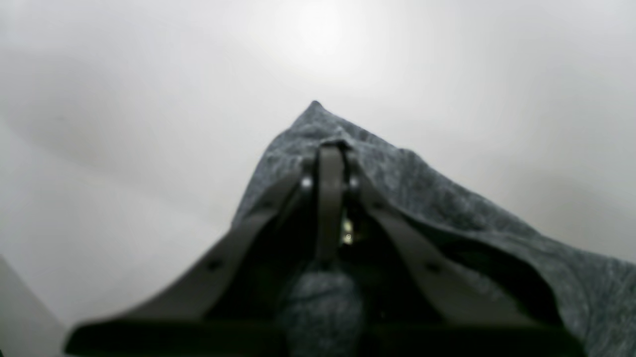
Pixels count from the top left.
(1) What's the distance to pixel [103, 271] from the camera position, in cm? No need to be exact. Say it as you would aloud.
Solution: eighteen centimetres
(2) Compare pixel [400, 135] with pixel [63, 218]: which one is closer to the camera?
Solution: pixel [400, 135]
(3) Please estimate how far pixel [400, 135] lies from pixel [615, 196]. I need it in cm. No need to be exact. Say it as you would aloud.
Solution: twelve centimetres
